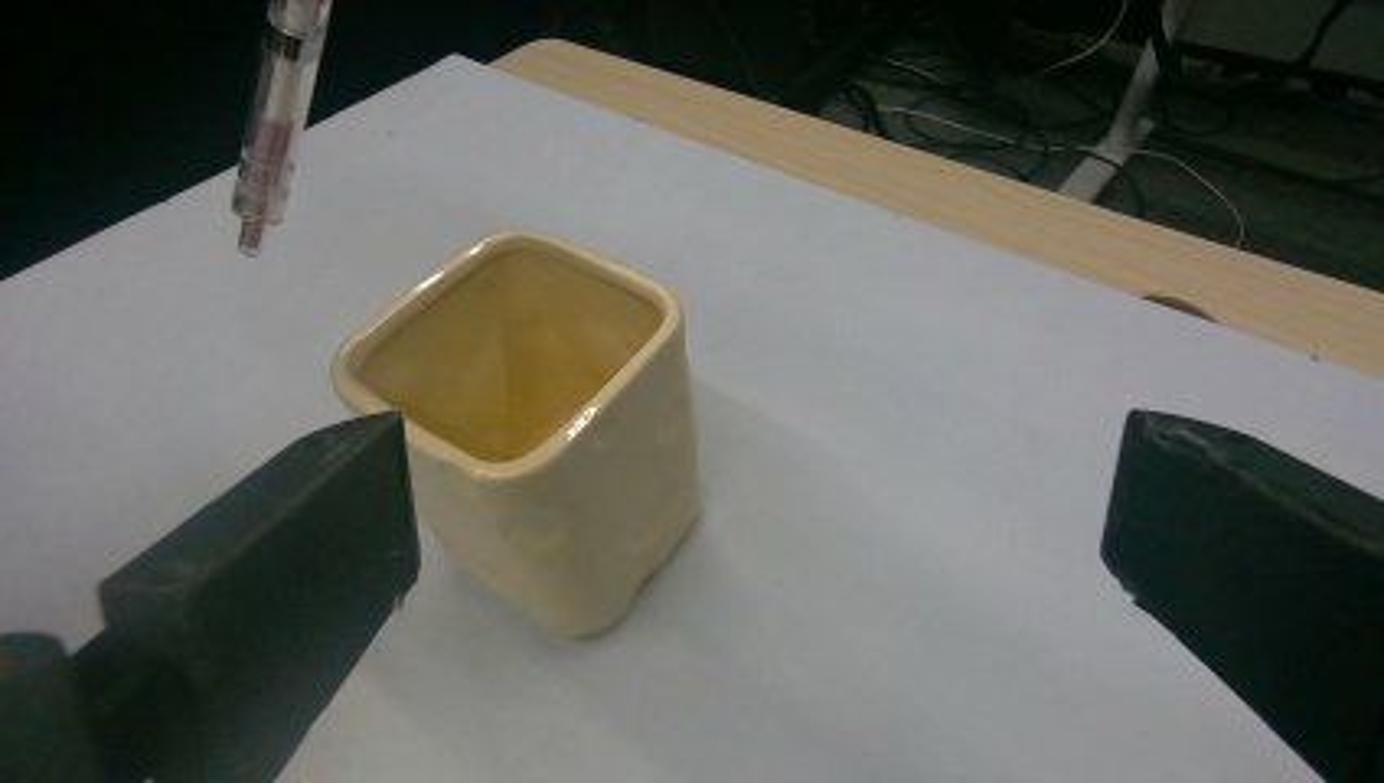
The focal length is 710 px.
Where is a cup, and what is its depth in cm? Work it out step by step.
Position in the image: (520, 357)
Edges: (444, 269), (661, 559)
Size in pixels = √((661 - 444)² + (559 - 269)²) = 362 px
Physical size ≈ 12.2 cm
Depth = focal length × physical size / size in pixels = 710 × 12.2 / 362 = 23.9 cm
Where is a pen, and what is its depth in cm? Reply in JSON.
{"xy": [295, 34], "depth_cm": 16.4}
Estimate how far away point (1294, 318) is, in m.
0.36
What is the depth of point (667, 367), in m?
0.20
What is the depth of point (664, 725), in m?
0.23
